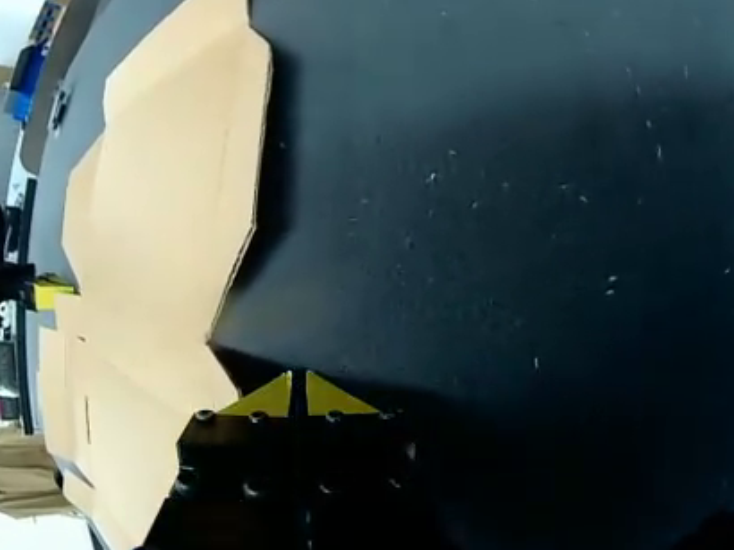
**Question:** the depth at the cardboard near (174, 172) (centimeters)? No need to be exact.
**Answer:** 16

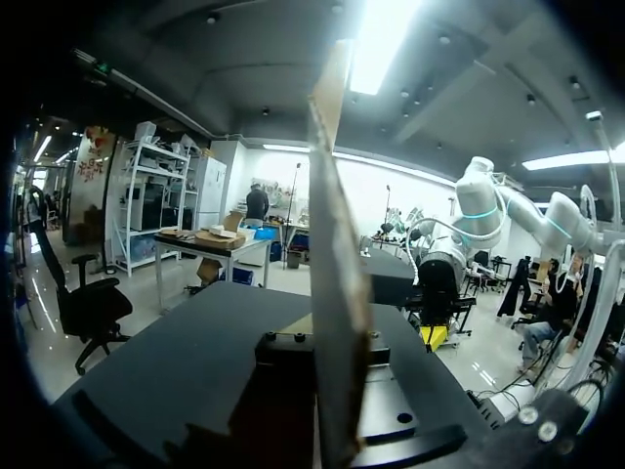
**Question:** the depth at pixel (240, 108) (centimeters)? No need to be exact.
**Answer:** 362

